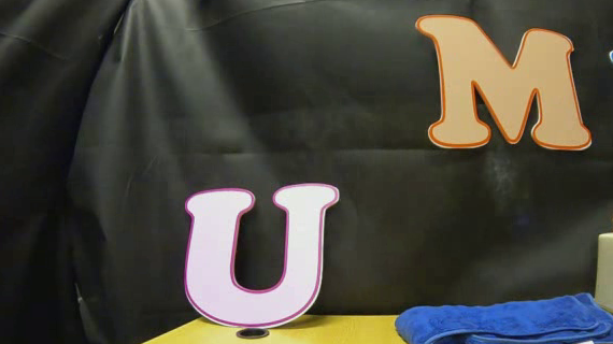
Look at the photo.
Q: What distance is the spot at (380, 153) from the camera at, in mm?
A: Close to 606 millimetres.
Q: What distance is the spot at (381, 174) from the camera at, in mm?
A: Close to 604 millimetres.
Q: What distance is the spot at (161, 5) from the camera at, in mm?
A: Close to 724 millimetres.
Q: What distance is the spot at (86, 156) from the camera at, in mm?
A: Close to 560 millimetres.
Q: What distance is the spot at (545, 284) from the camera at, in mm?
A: Close to 503 millimetres.
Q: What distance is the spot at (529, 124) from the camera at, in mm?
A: Close to 539 millimetres.
